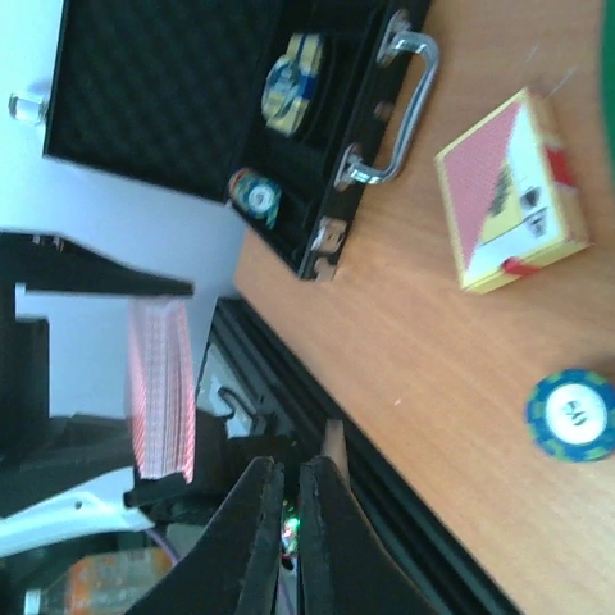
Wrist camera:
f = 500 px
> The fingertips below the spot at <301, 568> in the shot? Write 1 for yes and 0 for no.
0.
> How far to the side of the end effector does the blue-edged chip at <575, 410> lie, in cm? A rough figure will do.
With respect to the gripper tips, the lateral displacement of the blue-edged chip at <575, 410> is 12 cm right.
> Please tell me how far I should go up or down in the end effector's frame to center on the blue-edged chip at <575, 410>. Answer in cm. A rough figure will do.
For the arm to point straight at the blue-edged chip at <575, 410>, its up/down shift in the end effector's frame is 7 cm down.
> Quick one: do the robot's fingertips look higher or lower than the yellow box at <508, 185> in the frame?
The robot's fingertips are lower in the frame.
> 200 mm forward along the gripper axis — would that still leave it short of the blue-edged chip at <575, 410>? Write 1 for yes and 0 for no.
0
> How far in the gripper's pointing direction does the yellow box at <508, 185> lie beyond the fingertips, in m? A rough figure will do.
The approach-axis offset between the TCP and the yellow box at <508, 185> is 0.20 m.
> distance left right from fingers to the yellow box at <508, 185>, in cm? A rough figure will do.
The TCP must translate sideways to align with the yellow box at <508, 185>, by 11 cm right.
